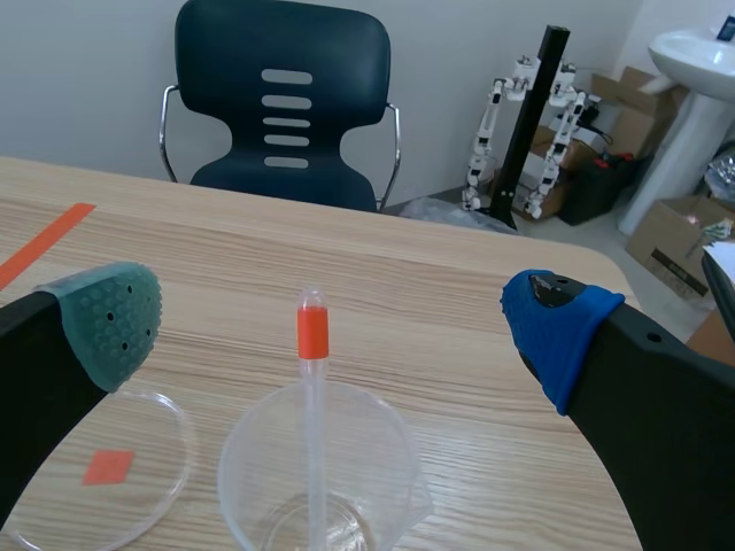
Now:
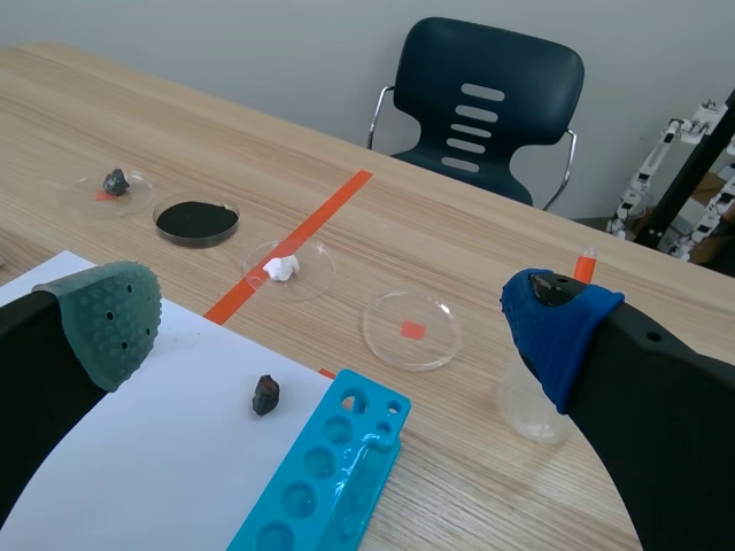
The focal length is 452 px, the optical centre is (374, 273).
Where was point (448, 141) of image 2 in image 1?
[266, 139]
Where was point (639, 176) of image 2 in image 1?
[479, 140]
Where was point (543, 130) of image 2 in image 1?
[363, 108]
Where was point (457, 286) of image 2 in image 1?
[204, 357]
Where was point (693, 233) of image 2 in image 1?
[539, 187]
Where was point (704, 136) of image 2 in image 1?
[527, 91]
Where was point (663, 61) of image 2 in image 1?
[473, 22]
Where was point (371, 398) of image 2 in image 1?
out of view
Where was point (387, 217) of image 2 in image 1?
hidden
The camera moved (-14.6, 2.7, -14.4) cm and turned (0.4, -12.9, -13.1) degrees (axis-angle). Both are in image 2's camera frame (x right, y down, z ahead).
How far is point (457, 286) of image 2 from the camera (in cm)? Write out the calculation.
Match in image 1: (204, 357)
Lens distortion: small
Without the rotation = (204, 357) rotated by (-0.4, 12.9, 13.1) degrees = (298, 328)
Parallax in x = 298 - 457 = -159 px
Pixels from centre = 298 - 374 = -76 px
Depth = (focal length * move right - pixels from centre * move ahead) / parallax = (452 * (-14.6) - (-76) * (-14.4)) / (-159) = (-6599.2 - 1094.4) / (-159) = -7693.6 / (-159) = 48.4 cm
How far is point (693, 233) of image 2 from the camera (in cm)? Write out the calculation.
Match in image 1: (539, 187)
Lens distortion: small
Without the rotation = (539, 187) rotated by (-0.4, 12.9, 13.1) degrees = (684, 237)
Parallax in x = 684 - 693 = -9 px, too small to triangulate
Depth by eye: about 174.1 cm
